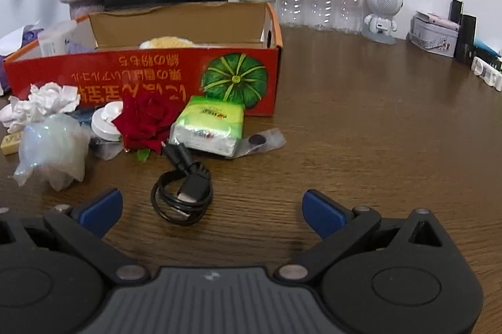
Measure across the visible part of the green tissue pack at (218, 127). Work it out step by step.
Actual size ≈ 4.9 cm
Edge pixels: (177, 119), (242, 132)
Size in the image = sqrt((242 - 177)^2 + (132 - 119)^2) = 66 px
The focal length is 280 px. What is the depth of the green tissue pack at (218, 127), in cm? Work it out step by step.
Distance from the camera = focal length * actual size / size in the image = 280 * 4.9 / 66 = 20.8 cm
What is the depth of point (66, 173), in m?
0.175
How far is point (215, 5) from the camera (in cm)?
41.1
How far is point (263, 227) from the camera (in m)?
0.162
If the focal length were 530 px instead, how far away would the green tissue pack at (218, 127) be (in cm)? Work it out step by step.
Distance from the camera = focal length * actual size / size in the image = 530 * 4.9 / 66 = 39.3 cm
